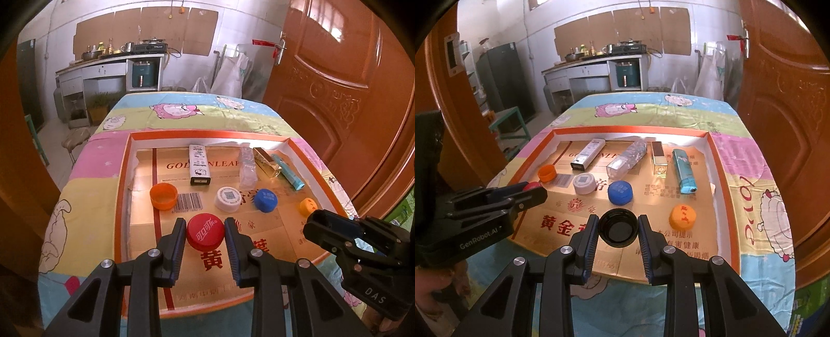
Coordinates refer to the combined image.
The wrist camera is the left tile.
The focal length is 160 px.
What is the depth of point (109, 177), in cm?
18.6
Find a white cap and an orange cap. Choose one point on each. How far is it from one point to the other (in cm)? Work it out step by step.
White cap: at (228, 199), depth ≈ 17.2 cm
Orange cap: at (163, 195), depth ≈ 16.3 cm
Difference across the image ≈ 6.9 cm
Depth difference = 17.2 − 16.3 = 0.9 cm
Distance = √(difference across the image² + depth difference²) = √(6.9² + 0.9²) = 7.0 cm
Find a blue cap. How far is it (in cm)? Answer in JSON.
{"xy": [265, 200], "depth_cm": 18.0}
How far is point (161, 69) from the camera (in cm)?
121.3
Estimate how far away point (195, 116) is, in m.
0.350
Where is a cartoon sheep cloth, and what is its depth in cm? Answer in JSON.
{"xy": [181, 111], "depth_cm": 35.9}
